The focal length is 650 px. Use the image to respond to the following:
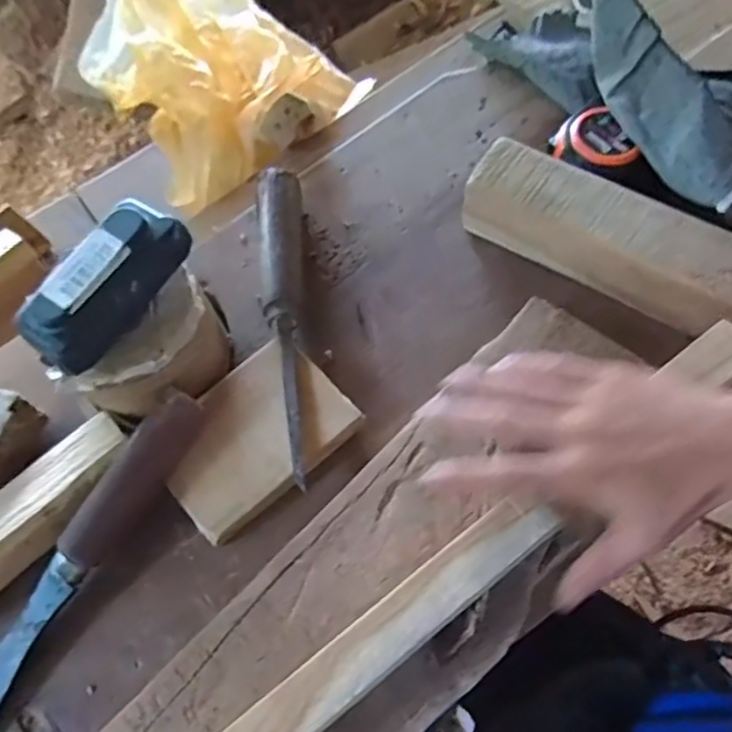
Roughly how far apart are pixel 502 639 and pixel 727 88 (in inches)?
16.00

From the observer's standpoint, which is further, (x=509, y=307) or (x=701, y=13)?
(x=701, y=13)

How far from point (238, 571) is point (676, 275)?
32.5 cm

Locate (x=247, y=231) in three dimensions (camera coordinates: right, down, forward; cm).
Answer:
(-8.8, -9.8, 50.7)

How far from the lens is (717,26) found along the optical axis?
0.539 m

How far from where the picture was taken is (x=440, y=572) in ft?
1.028

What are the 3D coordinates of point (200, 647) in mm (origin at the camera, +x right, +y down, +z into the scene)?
(-93, 158, 348)

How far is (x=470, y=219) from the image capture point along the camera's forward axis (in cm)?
47.7

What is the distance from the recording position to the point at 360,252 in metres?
0.490

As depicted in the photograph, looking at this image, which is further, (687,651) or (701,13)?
(701,13)

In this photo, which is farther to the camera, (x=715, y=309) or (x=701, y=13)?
(x=701, y=13)

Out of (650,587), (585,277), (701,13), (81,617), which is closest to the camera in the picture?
(81,617)

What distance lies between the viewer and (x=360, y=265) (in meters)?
0.485

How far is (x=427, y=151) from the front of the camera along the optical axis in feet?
1.739

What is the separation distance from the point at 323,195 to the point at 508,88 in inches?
6.86

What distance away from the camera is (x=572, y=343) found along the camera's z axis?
0.412m

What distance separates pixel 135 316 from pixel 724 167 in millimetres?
364

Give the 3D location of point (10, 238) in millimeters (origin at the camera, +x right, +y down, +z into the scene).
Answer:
(-292, -101, 561)

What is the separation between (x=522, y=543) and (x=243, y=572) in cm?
17.8

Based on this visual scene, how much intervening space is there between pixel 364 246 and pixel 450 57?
0.217 meters

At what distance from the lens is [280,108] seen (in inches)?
21.33

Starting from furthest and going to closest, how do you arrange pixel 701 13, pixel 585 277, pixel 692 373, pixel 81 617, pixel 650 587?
pixel 650 587 > pixel 701 13 > pixel 585 277 > pixel 81 617 > pixel 692 373

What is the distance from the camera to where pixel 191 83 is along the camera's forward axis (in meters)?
0.570
